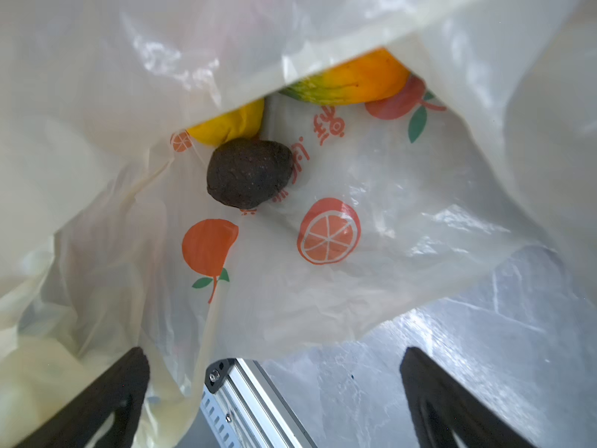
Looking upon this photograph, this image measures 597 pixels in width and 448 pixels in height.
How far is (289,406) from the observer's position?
0.260 meters

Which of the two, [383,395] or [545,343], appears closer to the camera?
[545,343]

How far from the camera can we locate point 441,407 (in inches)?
3.08

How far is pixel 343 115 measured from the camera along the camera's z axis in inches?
7.82

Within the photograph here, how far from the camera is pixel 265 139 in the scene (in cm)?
24.2

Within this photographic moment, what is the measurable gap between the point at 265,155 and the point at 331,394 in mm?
204

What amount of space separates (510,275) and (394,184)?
0.267ft

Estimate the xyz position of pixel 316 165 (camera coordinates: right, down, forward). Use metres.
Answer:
(0.014, -0.047, 0.215)

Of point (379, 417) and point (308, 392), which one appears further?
point (308, 392)

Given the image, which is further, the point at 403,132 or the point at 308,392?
the point at 308,392

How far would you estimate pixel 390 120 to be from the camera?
0.181m

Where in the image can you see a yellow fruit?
[230, 124]

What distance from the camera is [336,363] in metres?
0.225

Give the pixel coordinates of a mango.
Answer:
[350,83]

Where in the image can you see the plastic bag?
(315,290)

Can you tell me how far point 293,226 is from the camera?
9.23 inches

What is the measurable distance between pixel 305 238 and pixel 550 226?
0.152 metres

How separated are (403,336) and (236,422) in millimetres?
247

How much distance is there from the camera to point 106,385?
0.069 meters

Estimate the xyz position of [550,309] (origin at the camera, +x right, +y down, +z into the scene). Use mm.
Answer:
(135, 43, 149)

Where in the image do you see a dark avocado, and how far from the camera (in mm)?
[250,173], 197 mm
